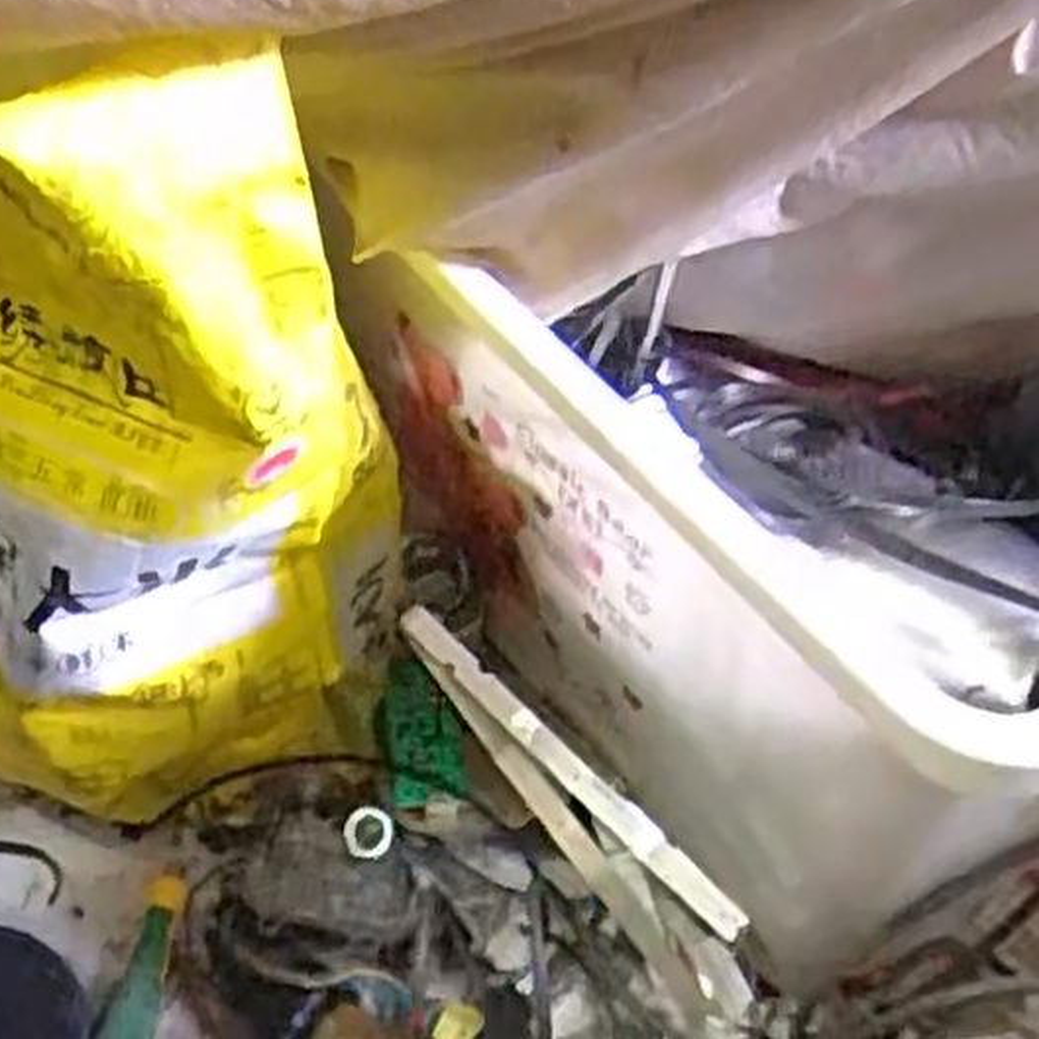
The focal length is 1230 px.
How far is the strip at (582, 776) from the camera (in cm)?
60.3
